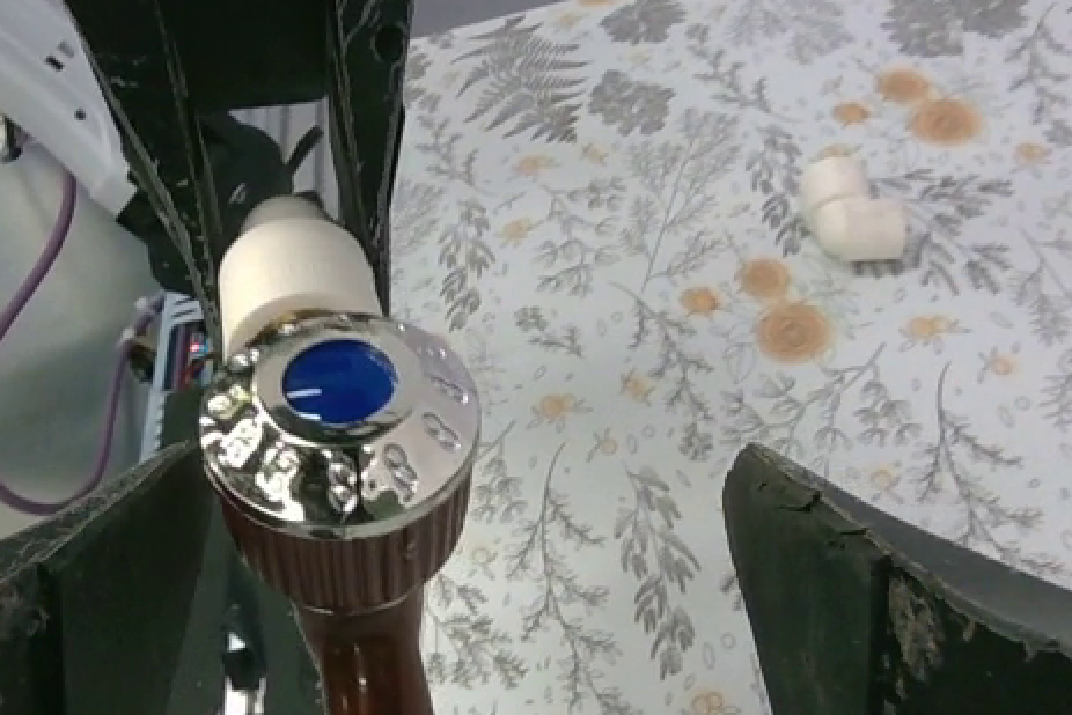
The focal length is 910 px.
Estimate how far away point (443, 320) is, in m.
0.561
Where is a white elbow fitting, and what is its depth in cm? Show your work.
Position in the image: (292, 262)
Endpoints: (217, 285), (358, 247)
Span in the image = √((358 − 217)² + (285 − 247)²) = 146 px
Physical span ≈ 3.4 cm
Depth = focal length × physical span / span in the image = 910 × 3.4 / 146 = 21.2 cm
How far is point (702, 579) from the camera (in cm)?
43.4
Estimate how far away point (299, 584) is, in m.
0.116
